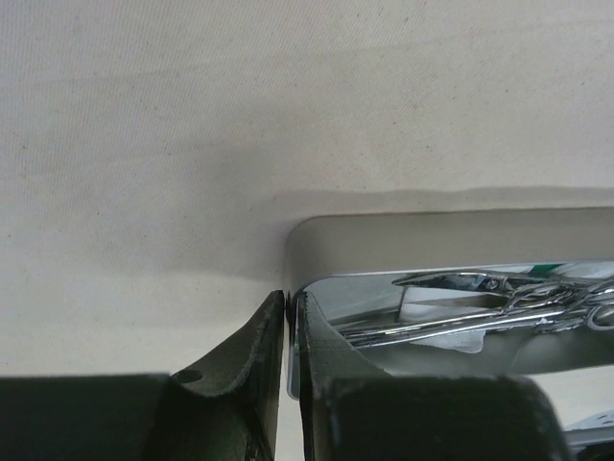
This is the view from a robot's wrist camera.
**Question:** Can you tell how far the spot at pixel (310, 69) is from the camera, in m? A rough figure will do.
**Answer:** roughly 0.10 meters

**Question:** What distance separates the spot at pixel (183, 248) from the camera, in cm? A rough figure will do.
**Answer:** roughly 14 centimeters

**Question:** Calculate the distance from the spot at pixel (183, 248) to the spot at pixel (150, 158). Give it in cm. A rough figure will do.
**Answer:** roughly 4 centimeters

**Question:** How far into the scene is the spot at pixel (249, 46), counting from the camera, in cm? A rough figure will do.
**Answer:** roughly 10 centimeters

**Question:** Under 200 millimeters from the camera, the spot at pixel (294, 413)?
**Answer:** no

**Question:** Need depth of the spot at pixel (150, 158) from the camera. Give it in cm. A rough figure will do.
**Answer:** roughly 11 centimeters

